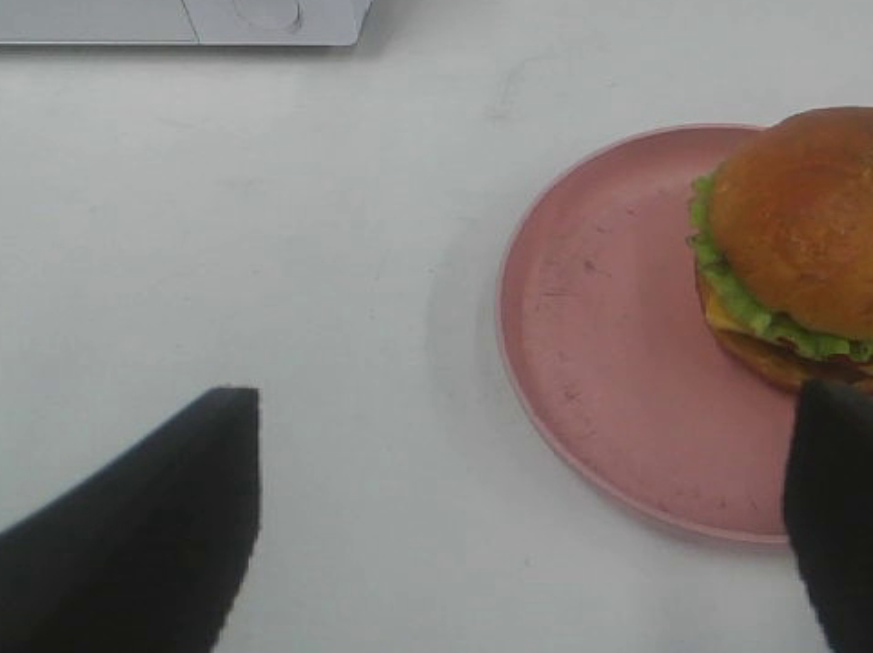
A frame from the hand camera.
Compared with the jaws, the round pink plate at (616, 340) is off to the right.
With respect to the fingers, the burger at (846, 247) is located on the right.
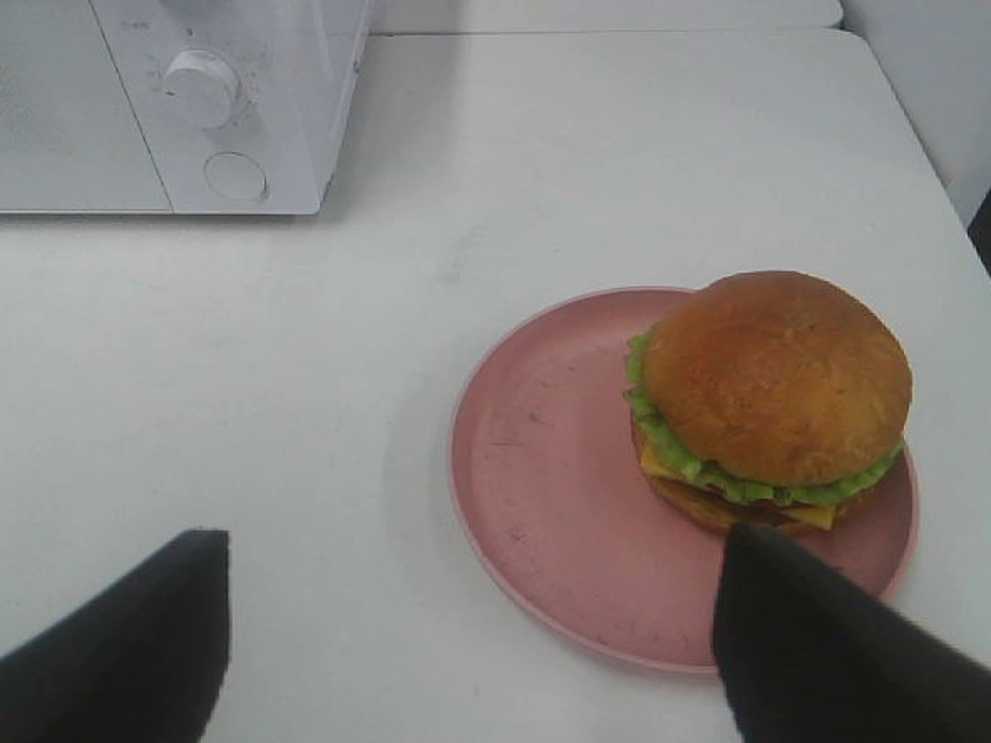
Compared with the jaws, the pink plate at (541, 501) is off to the right.
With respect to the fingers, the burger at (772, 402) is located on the right.
